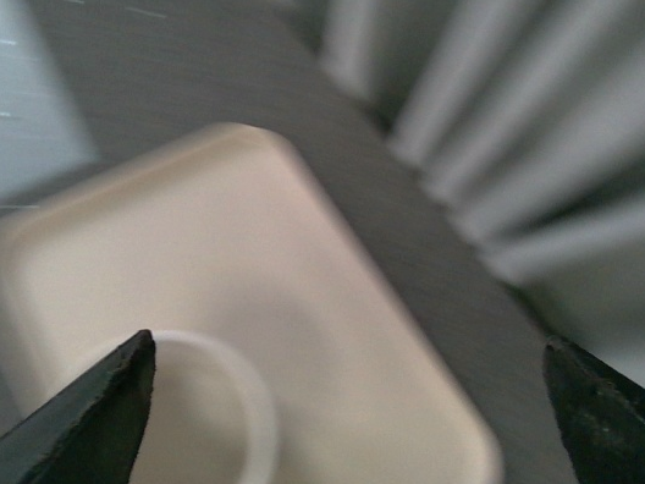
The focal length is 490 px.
- How much distance separates the camera from point column 326, row 323?
[a] 337 mm
[b] 155 mm
- [a]
- How much distance separates the camera from point column 310, row 99?
[a] 209 mm
[b] 423 mm
[c] 1741 mm
[d] 858 mm
- [b]
- How much distance separates the camera from point column 42, row 98?
[a] 171 mm
[b] 80 mm
[c] 365 mm
[d] 782 mm
- [c]
